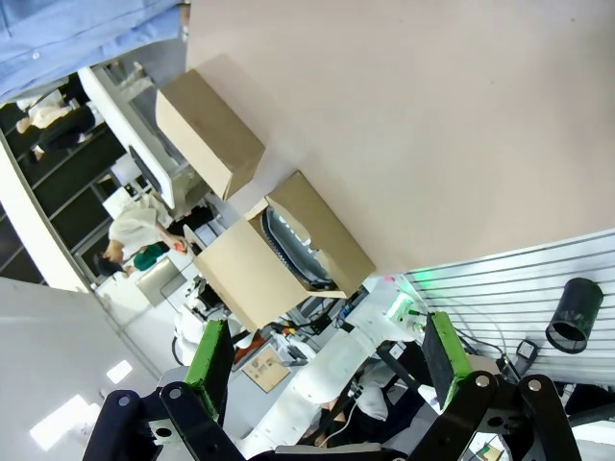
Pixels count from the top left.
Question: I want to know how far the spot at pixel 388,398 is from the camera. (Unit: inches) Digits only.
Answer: 112.4

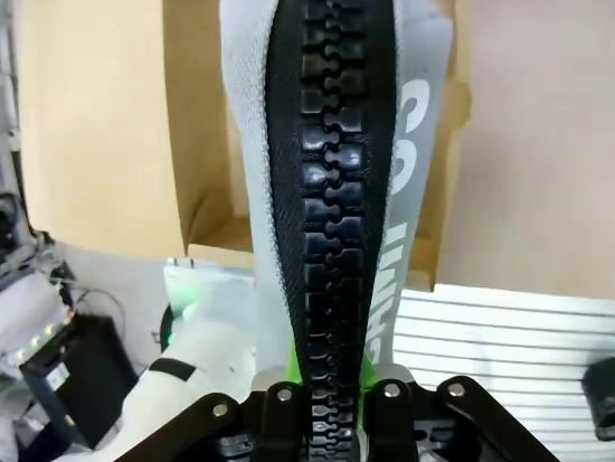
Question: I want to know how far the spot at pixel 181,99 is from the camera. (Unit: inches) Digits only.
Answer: 10.4

